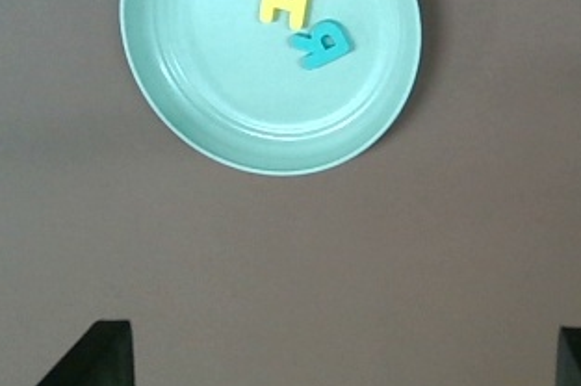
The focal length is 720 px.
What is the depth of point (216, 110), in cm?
50.1
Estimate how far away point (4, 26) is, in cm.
51.2
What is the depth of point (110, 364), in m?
0.138
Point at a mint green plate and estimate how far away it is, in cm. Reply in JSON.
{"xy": [223, 75], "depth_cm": 49.7}
